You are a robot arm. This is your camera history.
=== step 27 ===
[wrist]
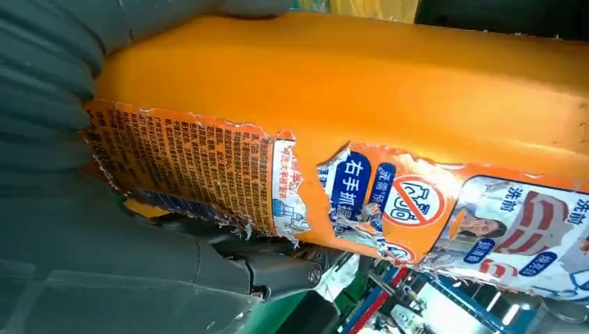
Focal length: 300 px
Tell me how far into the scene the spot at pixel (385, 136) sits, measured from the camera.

6.6 centimetres

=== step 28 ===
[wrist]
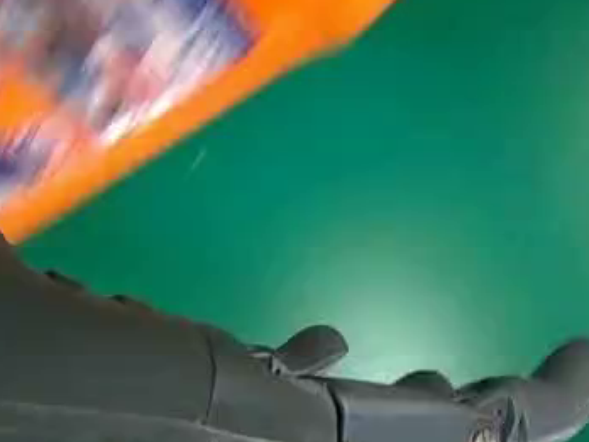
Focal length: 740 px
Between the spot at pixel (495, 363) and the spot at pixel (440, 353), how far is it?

5.4 centimetres

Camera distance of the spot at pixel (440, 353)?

44.9 centimetres

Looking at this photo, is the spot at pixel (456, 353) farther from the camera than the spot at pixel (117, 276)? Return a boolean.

true

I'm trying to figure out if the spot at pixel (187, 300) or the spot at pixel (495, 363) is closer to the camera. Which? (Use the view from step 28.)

the spot at pixel (187, 300)

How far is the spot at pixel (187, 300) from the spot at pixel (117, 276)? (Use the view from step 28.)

3.6 centimetres

